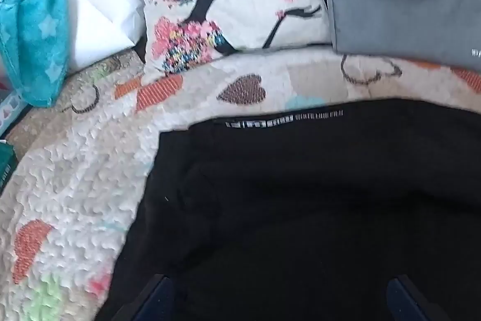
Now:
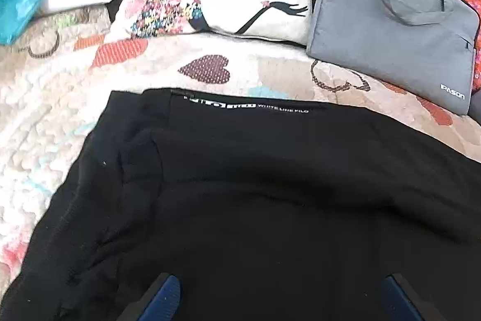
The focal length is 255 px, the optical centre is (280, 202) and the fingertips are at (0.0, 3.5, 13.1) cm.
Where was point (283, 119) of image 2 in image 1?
[319, 126]
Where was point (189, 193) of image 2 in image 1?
[242, 213]
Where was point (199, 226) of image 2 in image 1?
[253, 240]
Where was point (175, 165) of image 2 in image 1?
[227, 191]
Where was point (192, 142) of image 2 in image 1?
[236, 171]
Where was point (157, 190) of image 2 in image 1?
[215, 215]
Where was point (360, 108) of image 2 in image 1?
[391, 99]
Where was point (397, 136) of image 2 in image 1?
[431, 119]
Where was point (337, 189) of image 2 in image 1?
[372, 187]
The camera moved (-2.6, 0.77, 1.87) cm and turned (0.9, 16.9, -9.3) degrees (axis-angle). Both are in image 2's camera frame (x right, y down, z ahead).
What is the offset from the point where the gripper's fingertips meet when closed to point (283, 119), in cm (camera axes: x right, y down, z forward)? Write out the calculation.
Same point in image 1: (319, 126)
Lens distortion: too large to triangulate
Estimated depth ≈ 24.0 cm
Right of the camera ≈ 0.2 cm
Down from the camera ≈ -8.1 cm
From the fingertips = (right, down, depth) − fingertips = (0.2, -8.1, 24.0) − (0.0, 3.5, 13.1) = (0.2, -11.6, 10.9) cm
Would closing now pinch that exact spot? no
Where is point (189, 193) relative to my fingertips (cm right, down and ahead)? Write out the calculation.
Same point in image 1: (242, 213)
Lens distortion: too large to triangulate
Estimated depth ≈ 15.6 cm
Right of the camera ≈ -5.8 cm
Down from the camera ≈ -0.5 cm
From the fingertips = (right, down, depth) − fingertips = (-5.8, -0.5, 15.6) − (0.0, 3.5, 13.1) = (-5.8, -4.0, 2.5) cm
Would closing now pinch that exact spot? no
